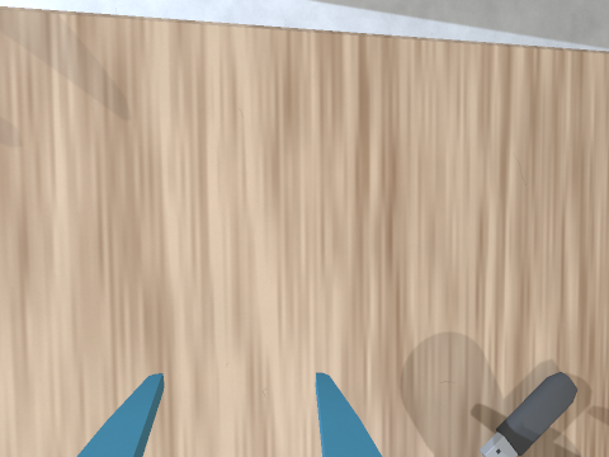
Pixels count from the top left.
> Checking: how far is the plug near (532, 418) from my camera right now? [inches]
8.5
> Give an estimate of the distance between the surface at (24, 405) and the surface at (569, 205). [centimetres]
23.9
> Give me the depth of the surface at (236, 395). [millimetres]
187
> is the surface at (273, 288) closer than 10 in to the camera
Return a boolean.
true
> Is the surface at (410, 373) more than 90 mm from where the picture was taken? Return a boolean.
true
